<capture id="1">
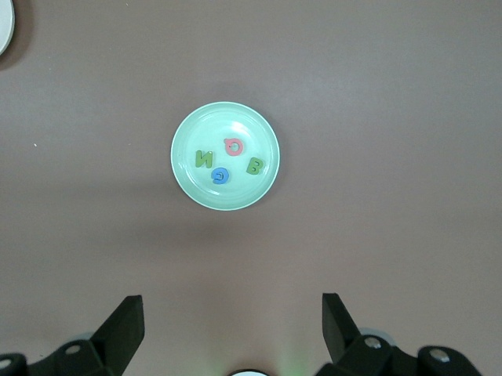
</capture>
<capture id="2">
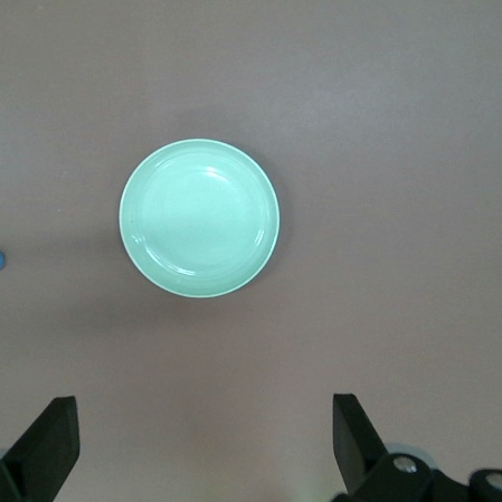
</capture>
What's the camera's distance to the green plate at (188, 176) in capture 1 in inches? Relative to the camera, the green plate at (188, 176) in capture 1 sits at a depth of 22.5 inches.
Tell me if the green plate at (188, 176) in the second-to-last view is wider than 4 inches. Yes.
